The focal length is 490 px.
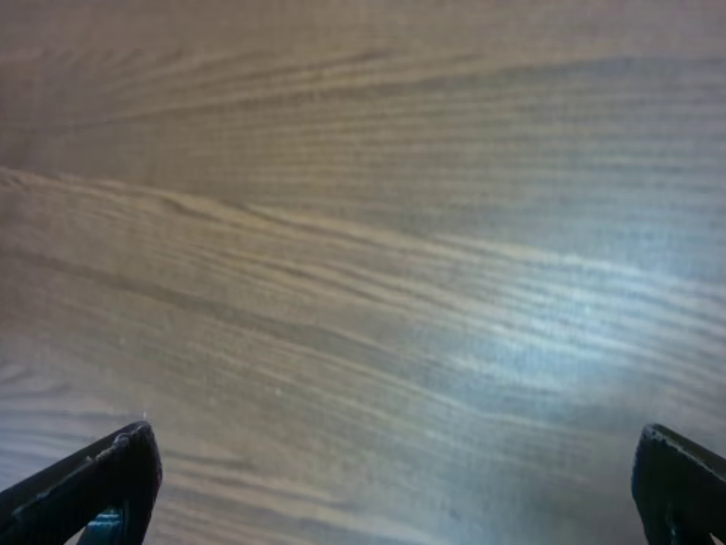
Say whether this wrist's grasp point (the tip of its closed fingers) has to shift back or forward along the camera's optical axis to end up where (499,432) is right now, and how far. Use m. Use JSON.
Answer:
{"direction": "forward", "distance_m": 0.163}

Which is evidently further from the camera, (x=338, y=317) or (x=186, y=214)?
(x=186, y=214)

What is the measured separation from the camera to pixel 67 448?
1.249 feet

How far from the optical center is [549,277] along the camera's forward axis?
26.2 centimetres

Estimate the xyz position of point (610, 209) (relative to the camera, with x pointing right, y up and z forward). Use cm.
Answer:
(13.4, 3.4, 25.6)

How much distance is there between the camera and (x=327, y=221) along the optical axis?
0.33 metres

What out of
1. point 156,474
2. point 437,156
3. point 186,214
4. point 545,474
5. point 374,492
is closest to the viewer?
point 156,474

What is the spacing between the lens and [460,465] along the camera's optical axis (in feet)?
0.86

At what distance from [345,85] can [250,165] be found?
0.293 ft

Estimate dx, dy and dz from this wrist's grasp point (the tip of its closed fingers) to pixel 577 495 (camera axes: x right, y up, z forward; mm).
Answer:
(101, -77, 142)

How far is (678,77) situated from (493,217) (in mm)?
124

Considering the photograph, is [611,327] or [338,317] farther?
[338,317]

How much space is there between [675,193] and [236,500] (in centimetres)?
31.2

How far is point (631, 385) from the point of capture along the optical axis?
23.6 centimetres

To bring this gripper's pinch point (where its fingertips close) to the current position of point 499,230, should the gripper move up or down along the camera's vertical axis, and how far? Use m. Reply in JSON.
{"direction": "up", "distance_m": 0.058}

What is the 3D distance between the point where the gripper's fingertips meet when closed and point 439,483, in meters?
0.19

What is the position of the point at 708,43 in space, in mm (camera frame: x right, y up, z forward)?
(187, 124, 251)

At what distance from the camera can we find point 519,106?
0.944 feet

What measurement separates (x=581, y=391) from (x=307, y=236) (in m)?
0.19

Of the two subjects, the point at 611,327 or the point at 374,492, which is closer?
the point at 611,327

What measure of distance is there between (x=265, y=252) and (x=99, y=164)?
0.20 m

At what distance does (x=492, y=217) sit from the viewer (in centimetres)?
28.2

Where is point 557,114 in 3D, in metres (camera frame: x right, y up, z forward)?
(0.113, 0.092, 0.278)

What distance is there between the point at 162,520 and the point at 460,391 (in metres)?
0.22

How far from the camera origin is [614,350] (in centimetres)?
24.3

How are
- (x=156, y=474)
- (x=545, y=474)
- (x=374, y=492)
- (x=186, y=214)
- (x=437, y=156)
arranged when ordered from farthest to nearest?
(x=186, y=214) > (x=437, y=156) > (x=374, y=492) > (x=545, y=474) > (x=156, y=474)

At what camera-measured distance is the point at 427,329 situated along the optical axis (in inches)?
11.21
